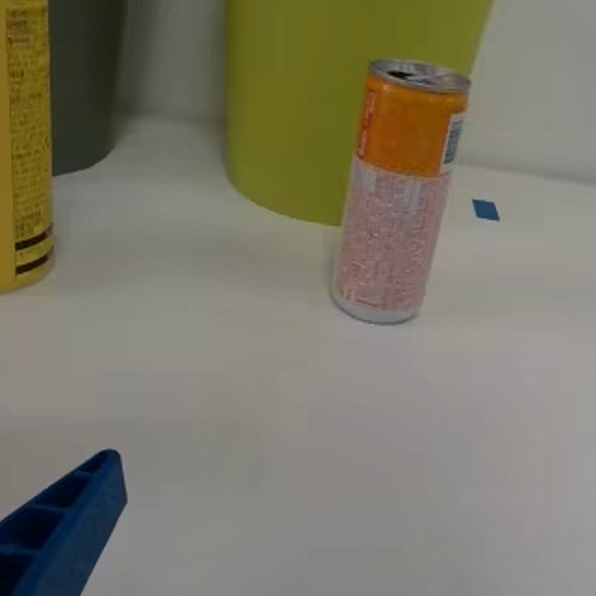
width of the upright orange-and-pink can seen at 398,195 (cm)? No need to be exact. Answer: 5 cm
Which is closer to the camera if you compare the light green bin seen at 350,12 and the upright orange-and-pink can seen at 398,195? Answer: the upright orange-and-pink can
